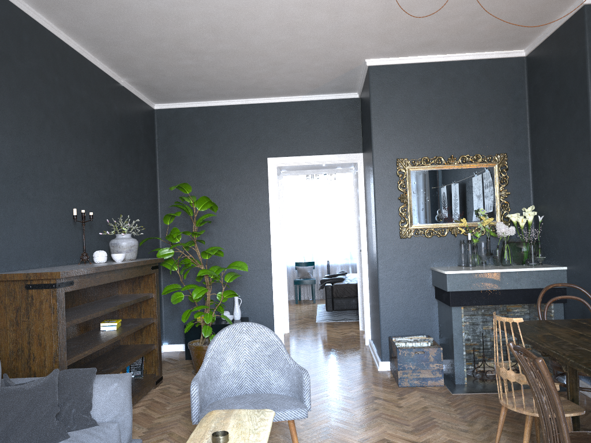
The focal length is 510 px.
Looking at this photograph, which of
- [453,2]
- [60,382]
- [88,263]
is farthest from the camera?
[88,263]

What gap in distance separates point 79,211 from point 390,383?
3010 millimetres

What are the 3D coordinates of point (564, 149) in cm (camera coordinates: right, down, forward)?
(221, -66, 420)

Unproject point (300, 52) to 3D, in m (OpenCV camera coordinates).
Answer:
(0.05, -1.62, 4.67)

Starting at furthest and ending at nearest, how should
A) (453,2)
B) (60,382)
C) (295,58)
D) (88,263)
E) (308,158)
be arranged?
(308,158) > (295,58) > (88,263) > (453,2) > (60,382)

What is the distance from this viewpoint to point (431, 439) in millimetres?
3231

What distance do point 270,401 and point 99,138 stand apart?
304 cm

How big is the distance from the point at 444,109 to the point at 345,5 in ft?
5.45

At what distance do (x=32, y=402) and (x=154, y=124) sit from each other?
4.47 metres

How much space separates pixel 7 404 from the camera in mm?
2212

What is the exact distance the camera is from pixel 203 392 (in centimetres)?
280

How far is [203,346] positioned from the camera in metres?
4.92

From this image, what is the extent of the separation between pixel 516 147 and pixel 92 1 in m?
3.85

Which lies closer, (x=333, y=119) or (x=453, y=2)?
(x=453, y=2)

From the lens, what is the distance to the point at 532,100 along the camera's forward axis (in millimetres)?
4792

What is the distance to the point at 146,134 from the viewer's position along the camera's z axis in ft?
19.4

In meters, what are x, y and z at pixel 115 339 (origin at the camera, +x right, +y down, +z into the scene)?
(-1.36, 0.83, 3.87)

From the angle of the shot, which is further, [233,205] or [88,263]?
[233,205]

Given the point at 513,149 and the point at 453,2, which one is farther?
the point at 513,149

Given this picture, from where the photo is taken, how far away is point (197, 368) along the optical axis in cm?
499

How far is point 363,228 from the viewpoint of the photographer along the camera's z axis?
6051mm

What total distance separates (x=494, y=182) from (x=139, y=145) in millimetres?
3745

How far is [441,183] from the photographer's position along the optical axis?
4903 mm
